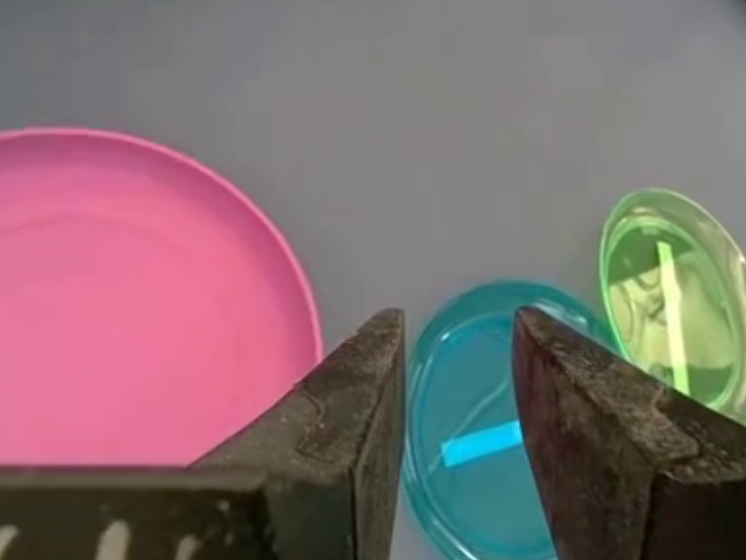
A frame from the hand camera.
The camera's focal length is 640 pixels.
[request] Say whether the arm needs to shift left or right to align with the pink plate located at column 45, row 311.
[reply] Going by the photo, left.
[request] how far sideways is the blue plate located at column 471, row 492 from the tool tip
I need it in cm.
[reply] About 2.1 cm to the right, I think.
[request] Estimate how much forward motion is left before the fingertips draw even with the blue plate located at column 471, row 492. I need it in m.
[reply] The blue plate located at column 471, row 492 is 0.144 m ahead.
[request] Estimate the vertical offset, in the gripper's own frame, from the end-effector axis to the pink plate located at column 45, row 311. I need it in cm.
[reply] Shift 5.6 cm down.
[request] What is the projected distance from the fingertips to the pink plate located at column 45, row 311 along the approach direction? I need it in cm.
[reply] About 12.5 cm, forward only.
